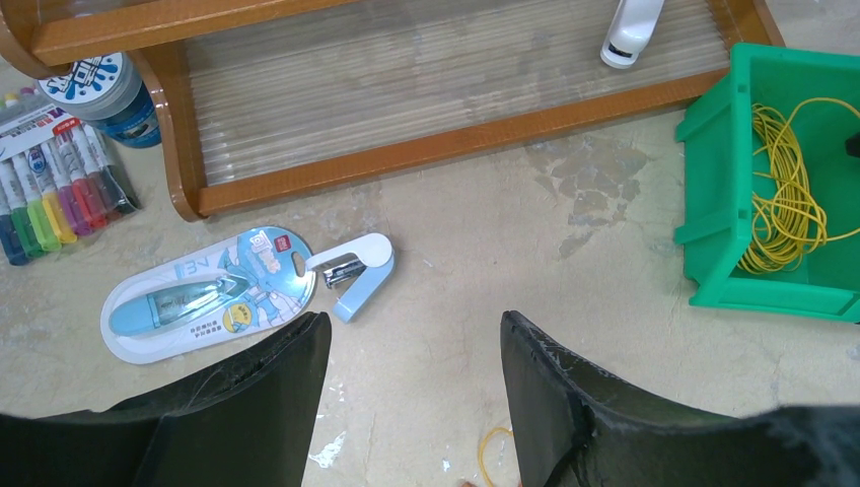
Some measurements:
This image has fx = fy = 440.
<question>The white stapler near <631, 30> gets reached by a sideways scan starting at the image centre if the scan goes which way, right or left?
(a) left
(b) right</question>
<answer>b</answer>
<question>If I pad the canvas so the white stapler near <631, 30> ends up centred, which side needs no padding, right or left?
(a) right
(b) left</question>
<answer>b</answer>
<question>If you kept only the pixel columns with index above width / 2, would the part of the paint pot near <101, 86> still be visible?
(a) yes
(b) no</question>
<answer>b</answer>
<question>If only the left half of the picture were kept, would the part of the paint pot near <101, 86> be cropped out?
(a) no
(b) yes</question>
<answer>a</answer>
